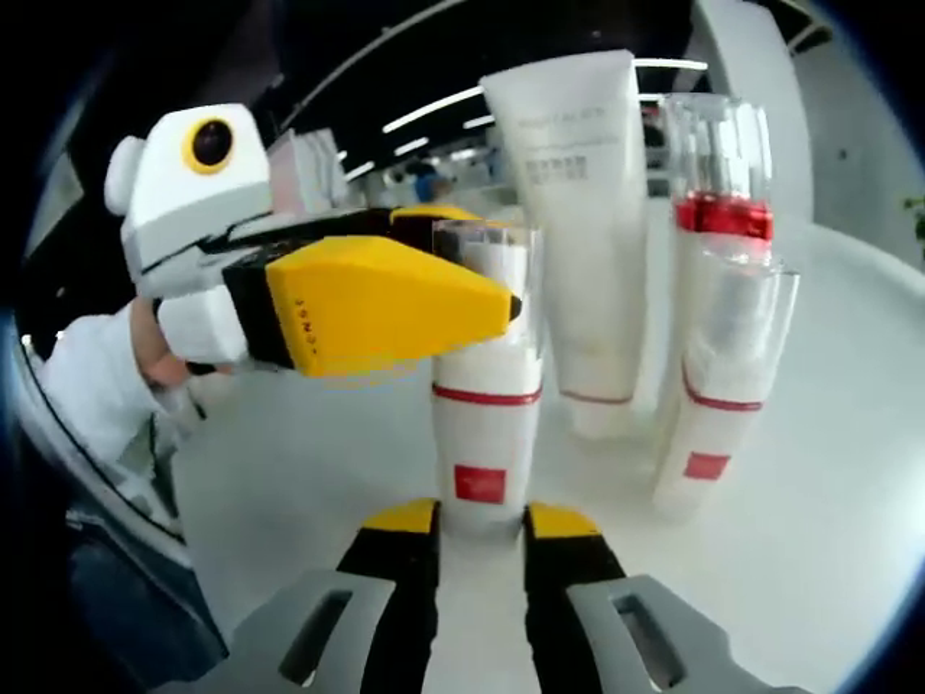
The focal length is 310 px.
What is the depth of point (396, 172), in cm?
344.8
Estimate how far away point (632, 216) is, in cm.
9.2
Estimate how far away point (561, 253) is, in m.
0.112
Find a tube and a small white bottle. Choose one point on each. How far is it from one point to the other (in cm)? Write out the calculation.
Tube: pixel (567, 112), depth ≈ 7.9 cm
Small white bottle: pixel (486, 382), depth ≈ 7.2 cm
Gap across the image ≈ 9.8 cm
Depth gap = 7.9 - 7.2 = 0.7 cm
Distance = √(gap across the image² + depth gap²) = √(9.8² + 0.7²) = 9.8 cm
